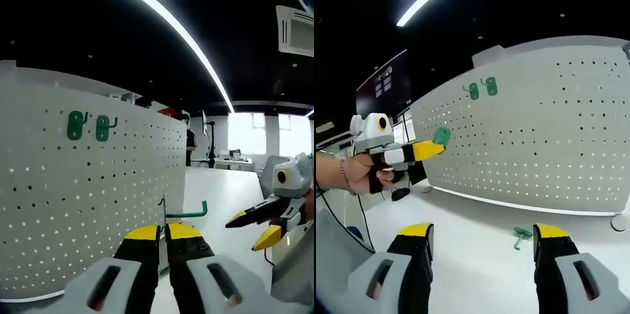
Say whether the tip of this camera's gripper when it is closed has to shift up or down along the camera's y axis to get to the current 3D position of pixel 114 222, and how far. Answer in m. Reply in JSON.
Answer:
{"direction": "down", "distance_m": 0.079}

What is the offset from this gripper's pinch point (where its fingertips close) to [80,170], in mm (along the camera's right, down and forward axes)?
(-121, -33, 69)

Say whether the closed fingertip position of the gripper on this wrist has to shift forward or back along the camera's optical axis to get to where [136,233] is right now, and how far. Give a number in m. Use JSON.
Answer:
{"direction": "back", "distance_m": 0.038}

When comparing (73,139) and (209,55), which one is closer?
(73,139)

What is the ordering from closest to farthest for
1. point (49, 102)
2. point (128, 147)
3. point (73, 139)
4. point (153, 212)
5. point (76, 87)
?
1. point (49, 102)
2. point (73, 139)
3. point (128, 147)
4. point (153, 212)
5. point (76, 87)

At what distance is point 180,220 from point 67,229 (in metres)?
0.416

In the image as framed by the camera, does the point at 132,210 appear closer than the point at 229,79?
Yes

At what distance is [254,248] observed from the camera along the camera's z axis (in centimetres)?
11.6

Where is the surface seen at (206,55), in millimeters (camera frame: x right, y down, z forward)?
(825, -1731, 1784)

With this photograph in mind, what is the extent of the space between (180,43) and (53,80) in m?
2.461

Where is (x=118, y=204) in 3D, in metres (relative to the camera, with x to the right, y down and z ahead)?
(-0.076, 0.094, 0.256)

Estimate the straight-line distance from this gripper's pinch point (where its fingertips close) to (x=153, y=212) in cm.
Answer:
24.6

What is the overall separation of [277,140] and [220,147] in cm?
247.0

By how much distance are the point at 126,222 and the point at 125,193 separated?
0.218 ft

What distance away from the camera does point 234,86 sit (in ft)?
10.673

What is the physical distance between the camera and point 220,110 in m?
4.944

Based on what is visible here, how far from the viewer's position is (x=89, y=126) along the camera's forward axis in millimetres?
202

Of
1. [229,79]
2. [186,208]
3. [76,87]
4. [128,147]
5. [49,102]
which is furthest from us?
[229,79]

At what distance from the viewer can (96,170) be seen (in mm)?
217

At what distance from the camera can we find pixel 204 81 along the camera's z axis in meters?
3.241

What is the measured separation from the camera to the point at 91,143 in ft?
0.679

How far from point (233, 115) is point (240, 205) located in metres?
5.268

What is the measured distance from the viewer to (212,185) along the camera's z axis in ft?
3.423

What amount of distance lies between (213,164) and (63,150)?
228.0 cm

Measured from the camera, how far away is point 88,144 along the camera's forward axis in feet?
0.664

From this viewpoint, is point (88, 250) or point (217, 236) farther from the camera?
point (217, 236)

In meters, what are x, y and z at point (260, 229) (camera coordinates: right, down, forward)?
(0.380, 0.268, 0.351)
